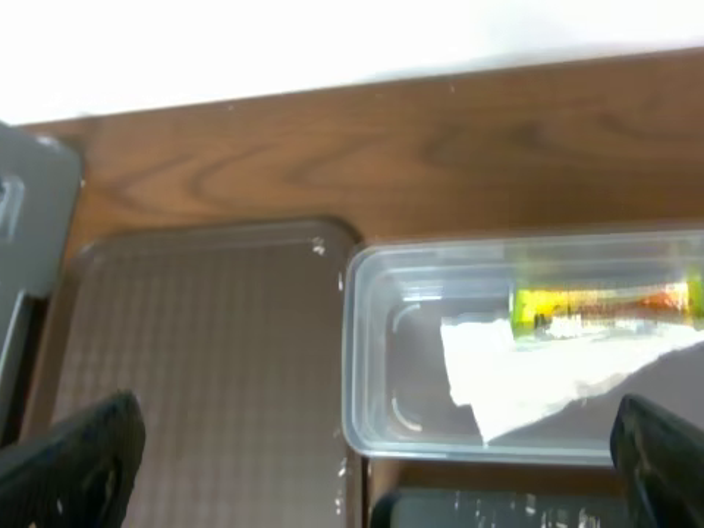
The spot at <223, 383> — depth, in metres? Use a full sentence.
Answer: From the viewpoint of this photo, the spot at <223, 383> is 0.415 m away.
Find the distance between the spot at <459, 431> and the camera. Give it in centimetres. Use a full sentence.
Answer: In this image, the depth of the spot at <459, 431> is roughly 35.9 cm.
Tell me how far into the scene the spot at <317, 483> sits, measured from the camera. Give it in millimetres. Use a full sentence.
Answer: The spot at <317, 483> has a depth from the camera of 371 mm.
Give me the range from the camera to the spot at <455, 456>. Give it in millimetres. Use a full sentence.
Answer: The camera is separated from the spot at <455, 456> by 352 mm.
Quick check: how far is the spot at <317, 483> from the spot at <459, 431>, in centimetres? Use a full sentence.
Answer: In the real scene, the spot at <317, 483> and the spot at <459, 431> are separated by 11.7 cm, point to point.
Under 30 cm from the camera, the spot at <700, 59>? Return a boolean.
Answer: False
